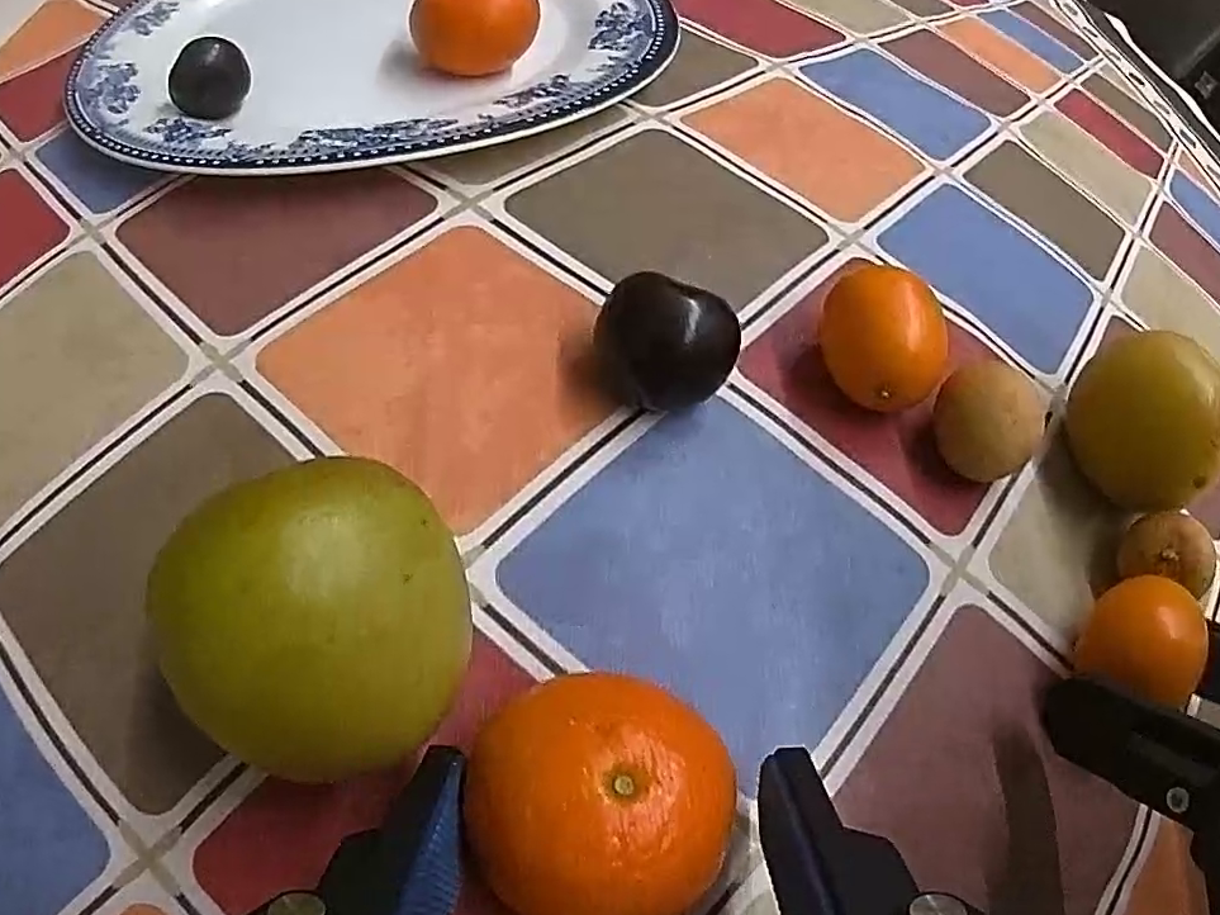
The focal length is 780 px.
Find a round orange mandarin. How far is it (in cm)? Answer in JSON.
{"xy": [601, 805], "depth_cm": 9.4}
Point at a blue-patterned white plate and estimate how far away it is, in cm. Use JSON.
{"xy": [370, 138], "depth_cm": 17.4}
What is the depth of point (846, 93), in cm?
24.7
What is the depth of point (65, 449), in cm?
13.6
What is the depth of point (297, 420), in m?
0.15
